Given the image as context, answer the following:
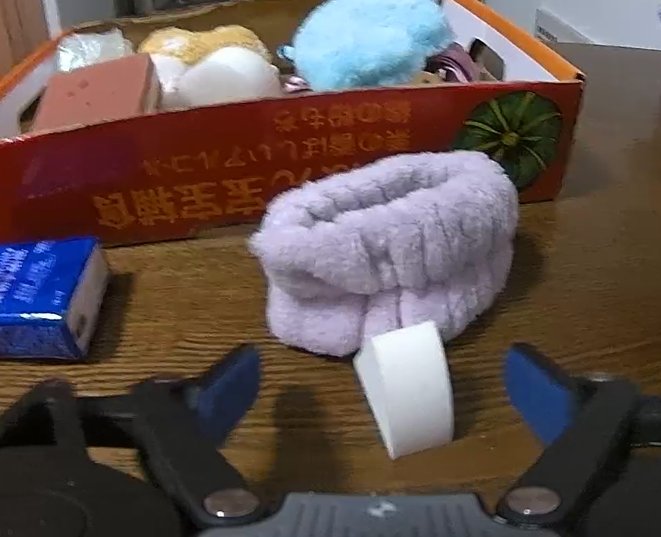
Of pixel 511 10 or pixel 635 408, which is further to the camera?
pixel 511 10

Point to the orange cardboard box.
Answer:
[277,179]

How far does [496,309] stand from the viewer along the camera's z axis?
0.668ft

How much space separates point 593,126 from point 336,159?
215mm

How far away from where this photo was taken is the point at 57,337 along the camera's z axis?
180 millimetres

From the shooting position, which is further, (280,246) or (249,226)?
(249,226)

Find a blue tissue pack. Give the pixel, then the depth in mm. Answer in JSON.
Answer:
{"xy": [21, 300], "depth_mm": 182}

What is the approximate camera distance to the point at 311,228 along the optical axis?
165mm

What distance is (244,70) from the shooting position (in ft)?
0.921

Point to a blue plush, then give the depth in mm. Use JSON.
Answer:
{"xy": [370, 38], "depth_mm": 230}

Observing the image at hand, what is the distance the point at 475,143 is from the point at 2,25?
417 millimetres

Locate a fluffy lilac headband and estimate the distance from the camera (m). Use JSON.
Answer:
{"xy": [387, 241], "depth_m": 0.163}

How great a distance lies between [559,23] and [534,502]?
1339mm

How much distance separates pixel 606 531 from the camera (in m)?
0.050

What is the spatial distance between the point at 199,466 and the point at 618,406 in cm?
7.3

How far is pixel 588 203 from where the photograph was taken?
0.254 m

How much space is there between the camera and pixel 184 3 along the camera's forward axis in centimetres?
408.4

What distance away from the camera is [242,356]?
130mm

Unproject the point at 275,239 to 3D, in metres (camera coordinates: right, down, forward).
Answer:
(-0.017, -0.009, 0.163)

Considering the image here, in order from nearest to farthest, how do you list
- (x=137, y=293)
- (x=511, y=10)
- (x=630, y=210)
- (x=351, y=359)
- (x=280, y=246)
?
(x=280, y=246) → (x=351, y=359) → (x=137, y=293) → (x=630, y=210) → (x=511, y=10)

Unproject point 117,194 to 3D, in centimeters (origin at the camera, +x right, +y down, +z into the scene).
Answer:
(-10.0, -3.3, 22.4)
